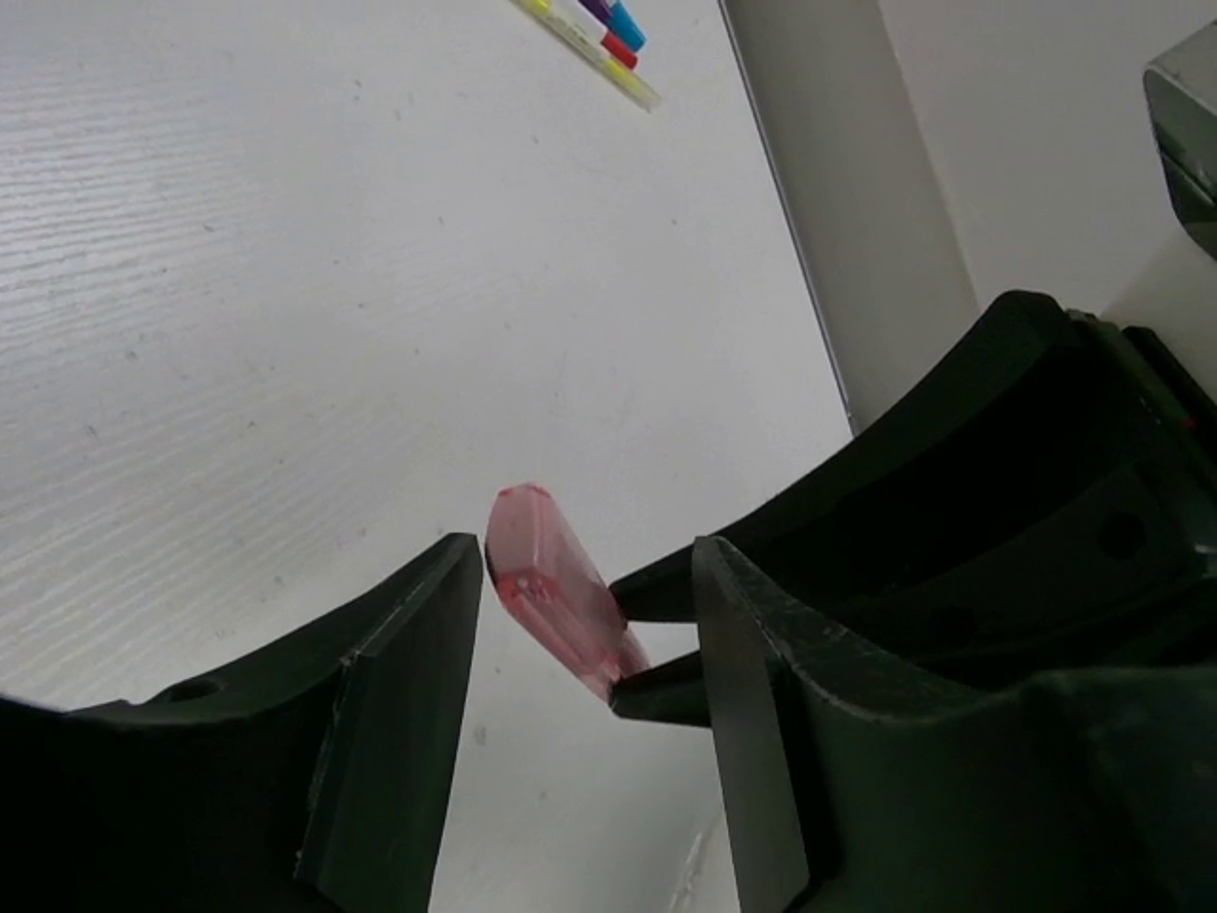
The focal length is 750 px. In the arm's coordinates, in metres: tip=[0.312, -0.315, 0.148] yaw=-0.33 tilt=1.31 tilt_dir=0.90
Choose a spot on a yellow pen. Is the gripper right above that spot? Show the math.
Yellow pen: at (598, 61)
Going straight down, the gripper lands at: (567, 550)
Error right in the picture ~ 0.149 m
Error up in the picture ~ 0.302 m
Picture right, in the arm's axes = (cos(yaw), sin(yaw)) = (cos(-0.33), sin(-0.33)) = (0.946, -0.324)
Picture up, in the arm's axes = (-sin(yaw), cos(yaw)) = (0.324, 0.946)
Move = error right * picture right + error up * picture up = 0.149 * (0.946, -0.324) + 0.302 * (0.324, 0.946) = (0.239, 0.237) m
New position = tip + move = (0.312, -0.315) + (0.239, 0.237) = (0.551, -0.078) m
Distance to move = sqrt(0.239**2 + 0.237**2) = 0.337 m
Lined up (within 0.02 m)? 0.337 >= 0.02, so no
